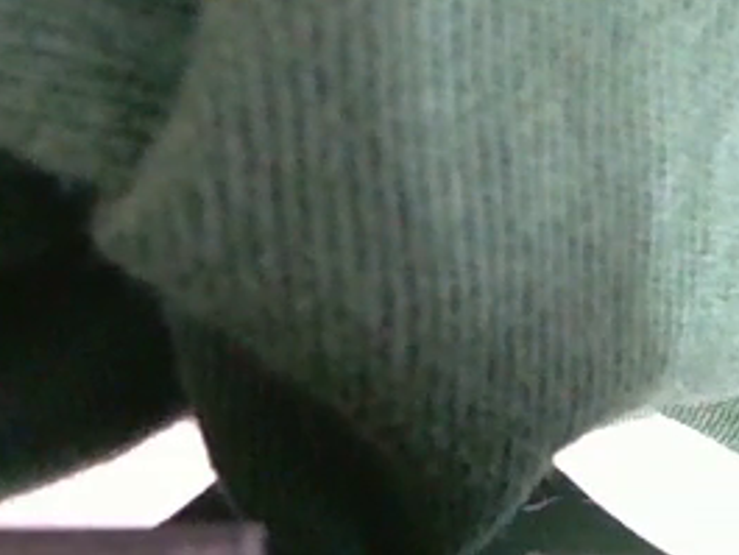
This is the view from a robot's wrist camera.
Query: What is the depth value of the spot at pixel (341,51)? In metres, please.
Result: approximately 0.073 m
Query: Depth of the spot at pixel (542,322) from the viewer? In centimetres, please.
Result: approximately 8.5 cm
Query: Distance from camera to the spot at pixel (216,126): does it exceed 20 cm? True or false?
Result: false
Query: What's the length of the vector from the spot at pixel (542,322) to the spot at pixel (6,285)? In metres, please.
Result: approximately 0.044 m
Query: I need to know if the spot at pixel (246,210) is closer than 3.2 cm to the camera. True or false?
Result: false
